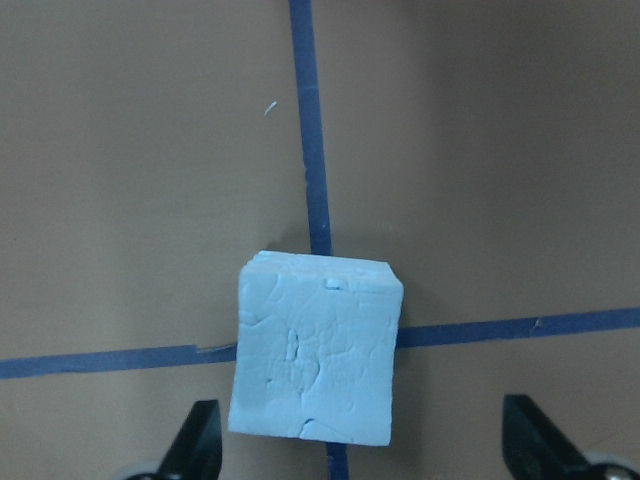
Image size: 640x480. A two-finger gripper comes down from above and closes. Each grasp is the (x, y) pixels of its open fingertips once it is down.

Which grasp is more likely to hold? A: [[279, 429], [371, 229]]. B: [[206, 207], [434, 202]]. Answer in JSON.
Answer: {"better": "A", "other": "misses"}

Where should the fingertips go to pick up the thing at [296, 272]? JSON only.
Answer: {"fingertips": [[221, 322], [412, 338]]}

